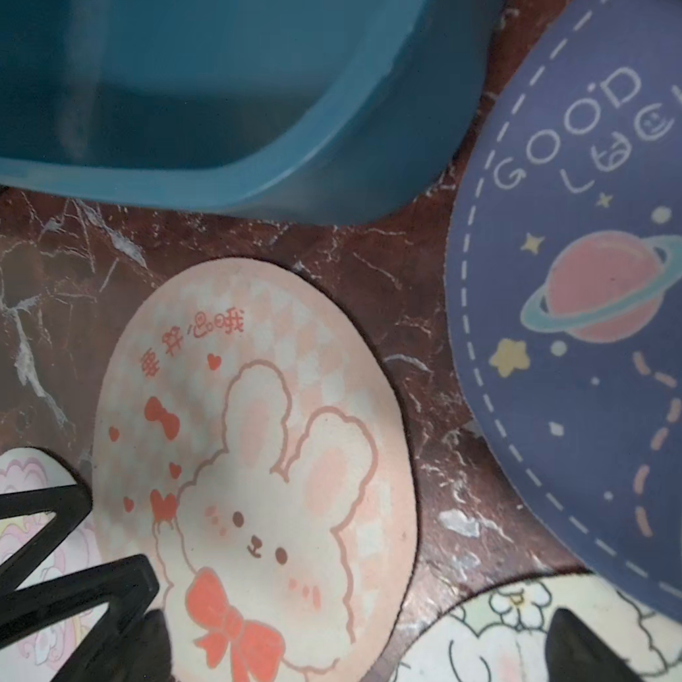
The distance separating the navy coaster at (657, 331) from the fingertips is 10.2 cm.
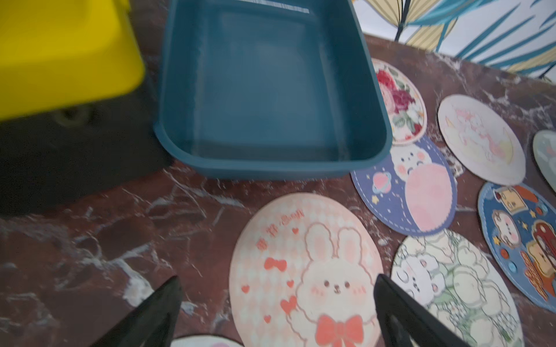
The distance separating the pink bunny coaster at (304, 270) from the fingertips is 13.7 cm.
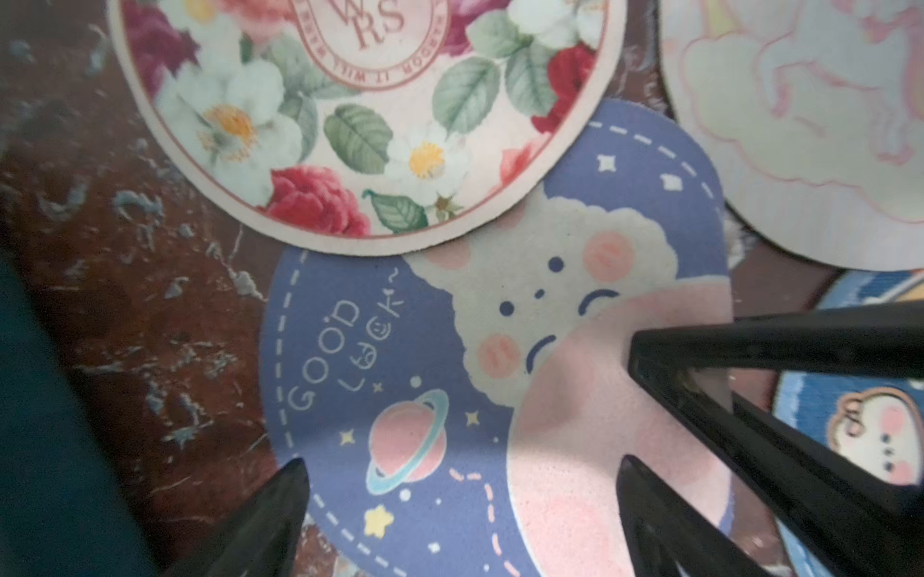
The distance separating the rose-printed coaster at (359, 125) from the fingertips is 11.3 cm.
